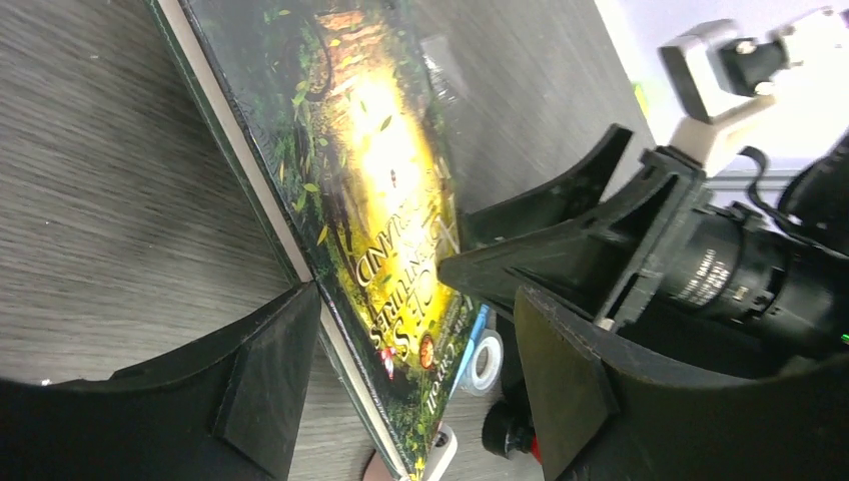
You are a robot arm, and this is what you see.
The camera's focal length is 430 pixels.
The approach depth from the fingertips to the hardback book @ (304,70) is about 6.7 centimetres.
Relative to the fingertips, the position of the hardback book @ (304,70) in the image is higher.
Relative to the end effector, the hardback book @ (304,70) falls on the left.
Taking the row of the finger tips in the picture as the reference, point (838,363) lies below it.
